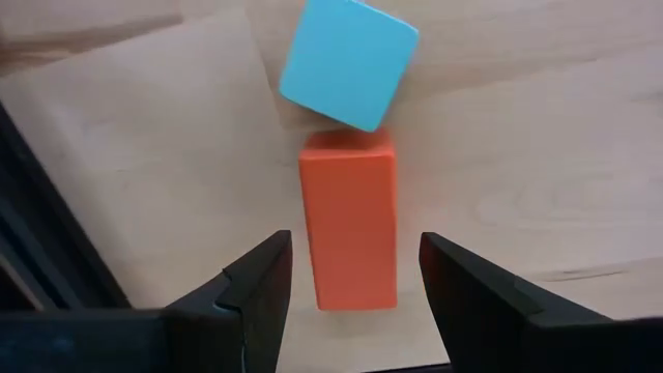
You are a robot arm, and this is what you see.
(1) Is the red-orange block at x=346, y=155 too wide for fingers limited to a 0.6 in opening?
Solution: Yes
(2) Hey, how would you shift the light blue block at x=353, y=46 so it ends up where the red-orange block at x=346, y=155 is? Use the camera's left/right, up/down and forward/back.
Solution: Left 0.1 in, then down 1.1 in, then forward 0.5 in
